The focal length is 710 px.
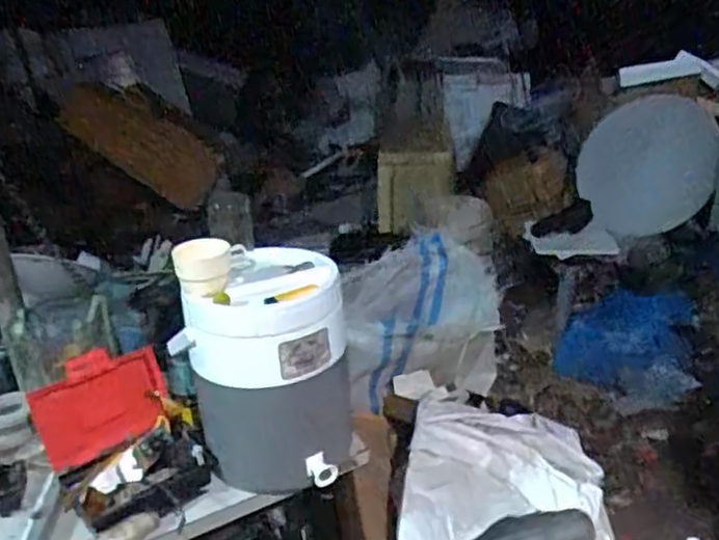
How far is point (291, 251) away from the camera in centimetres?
109.3

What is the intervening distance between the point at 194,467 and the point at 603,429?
167.5 cm

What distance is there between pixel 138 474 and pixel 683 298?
7.476ft

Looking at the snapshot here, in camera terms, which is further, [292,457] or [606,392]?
[606,392]

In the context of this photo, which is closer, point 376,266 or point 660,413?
point 376,266

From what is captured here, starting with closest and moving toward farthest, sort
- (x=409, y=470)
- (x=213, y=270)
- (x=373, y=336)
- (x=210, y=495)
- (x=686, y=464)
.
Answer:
(x=213, y=270), (x=210, y=495), (x=409, y=470), (x=373, y=336), (x=686, y=464)

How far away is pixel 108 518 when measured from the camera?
973 mm

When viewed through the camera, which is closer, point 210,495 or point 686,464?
point 210,495

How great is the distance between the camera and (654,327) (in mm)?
2588

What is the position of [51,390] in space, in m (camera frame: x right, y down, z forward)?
(-0.468, 0.184, 1.074)

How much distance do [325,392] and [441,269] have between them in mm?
727

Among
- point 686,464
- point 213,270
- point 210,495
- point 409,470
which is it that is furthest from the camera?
point 686,464

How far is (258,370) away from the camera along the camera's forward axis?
965 millimetres

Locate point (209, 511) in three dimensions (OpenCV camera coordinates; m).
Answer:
(-0.219, 0.353, 1.033)

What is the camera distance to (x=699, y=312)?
8.600ft

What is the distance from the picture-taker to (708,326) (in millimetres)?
2585

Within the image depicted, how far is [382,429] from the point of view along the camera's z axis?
5.076 ft

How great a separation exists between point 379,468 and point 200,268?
2.441 ft

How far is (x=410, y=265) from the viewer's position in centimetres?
167.5

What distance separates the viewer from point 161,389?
112.3cm

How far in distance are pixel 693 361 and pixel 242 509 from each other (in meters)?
1.923

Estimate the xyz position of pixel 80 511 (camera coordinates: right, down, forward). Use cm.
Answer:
(-39.1, 33.9, 99.2)

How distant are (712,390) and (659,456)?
0.966 feet
